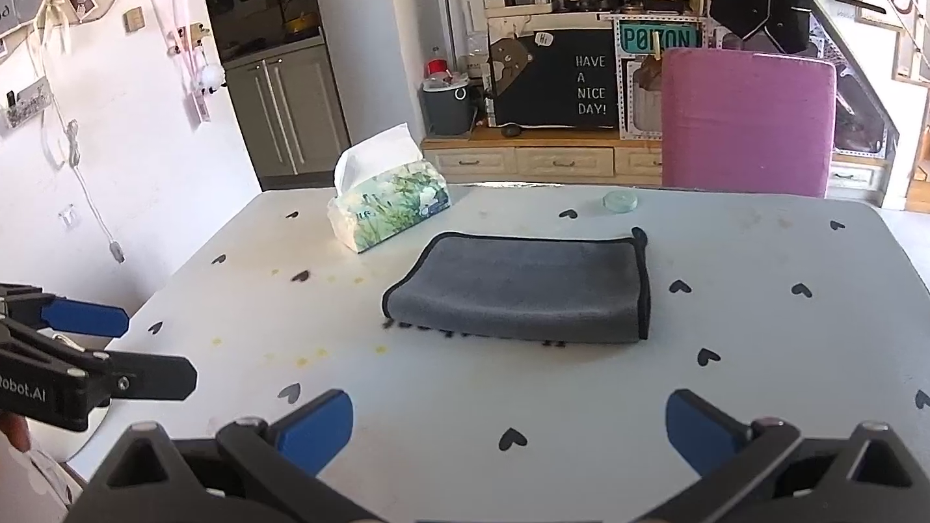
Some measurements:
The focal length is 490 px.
Prompt: I'd like the real length of the tissue box, please.
Response: 18.2 cm

Prompt: How far is the pink cushion from where the picture was taken?
Response: 169.1 cm

Prompt: Estimate the true distance between the pink cushion located at column 746, row 120 and the tissue box located at column 396, row 200.
Response: 156.8 cm

Prompt: how far away is the tissue box from the camera in this shot
Response: 68.7 cm

